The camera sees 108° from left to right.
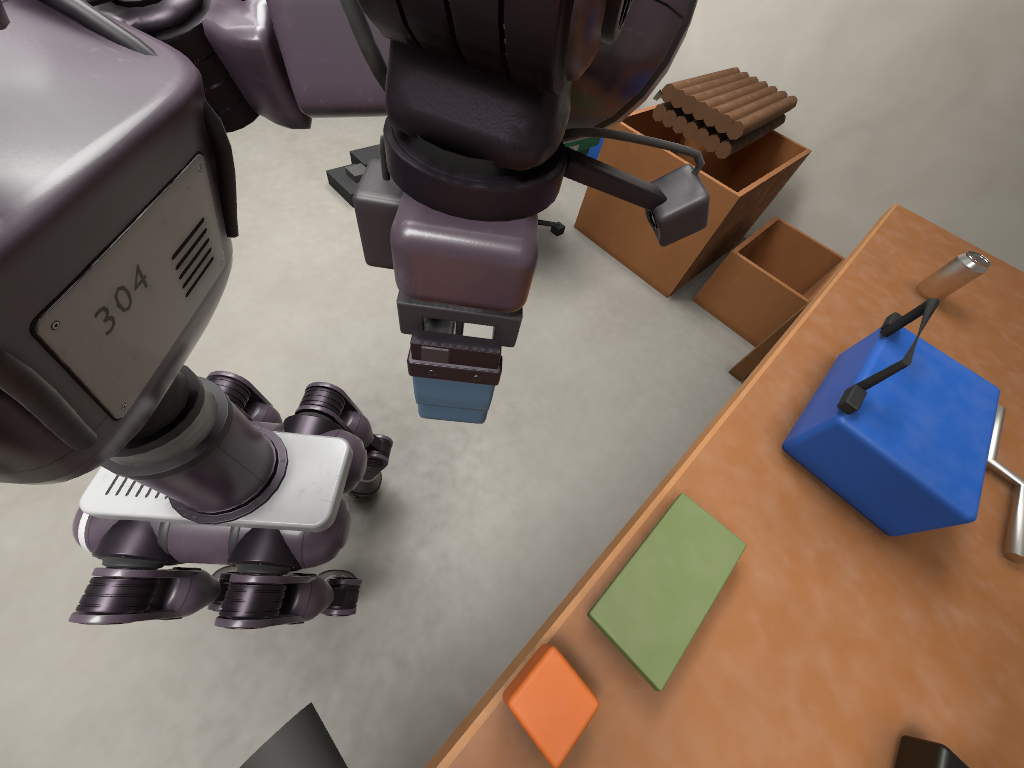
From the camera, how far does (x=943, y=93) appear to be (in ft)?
5.755

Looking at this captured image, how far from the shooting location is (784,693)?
44.9cm

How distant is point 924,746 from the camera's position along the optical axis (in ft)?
1.367

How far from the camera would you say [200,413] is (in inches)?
20.30

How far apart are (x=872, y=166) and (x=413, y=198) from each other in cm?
299.2

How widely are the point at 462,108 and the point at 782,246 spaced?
2749 mm

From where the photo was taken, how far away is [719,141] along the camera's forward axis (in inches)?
65.05

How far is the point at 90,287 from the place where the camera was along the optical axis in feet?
0.785

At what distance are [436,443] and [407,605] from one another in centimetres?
54.3

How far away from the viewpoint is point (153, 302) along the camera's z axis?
12.10 inches

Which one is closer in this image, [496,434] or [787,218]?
[496,434]

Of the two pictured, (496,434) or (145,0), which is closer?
(145,0)

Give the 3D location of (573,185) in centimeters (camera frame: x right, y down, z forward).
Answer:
(43.8, -141.4, 264.6)

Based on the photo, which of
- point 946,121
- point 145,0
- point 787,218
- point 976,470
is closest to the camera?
point 145,0

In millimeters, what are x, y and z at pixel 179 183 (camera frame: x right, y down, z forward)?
(-266, -160, 297)

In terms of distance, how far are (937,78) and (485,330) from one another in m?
2.431

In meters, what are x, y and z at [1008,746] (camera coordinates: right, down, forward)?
(0.613, 0.448, 0.459)

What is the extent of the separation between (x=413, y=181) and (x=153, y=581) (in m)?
0.938

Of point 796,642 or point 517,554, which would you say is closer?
point 796,642

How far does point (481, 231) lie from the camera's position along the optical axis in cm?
13.0

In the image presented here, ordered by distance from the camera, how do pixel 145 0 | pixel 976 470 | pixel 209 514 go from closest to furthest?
pixel 145 0 < pixel 976 470 < pixel 209 514

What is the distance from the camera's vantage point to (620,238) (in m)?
2.173

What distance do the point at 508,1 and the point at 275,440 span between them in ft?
2.781
